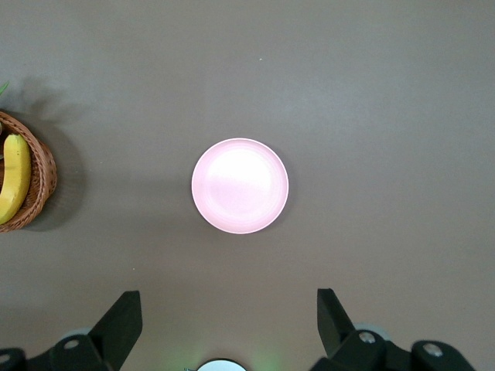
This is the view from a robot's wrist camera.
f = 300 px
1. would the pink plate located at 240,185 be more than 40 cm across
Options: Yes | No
No
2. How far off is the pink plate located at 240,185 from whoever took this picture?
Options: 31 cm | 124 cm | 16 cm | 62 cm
62 cm
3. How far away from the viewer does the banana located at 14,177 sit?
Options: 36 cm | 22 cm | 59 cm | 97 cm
59 cm
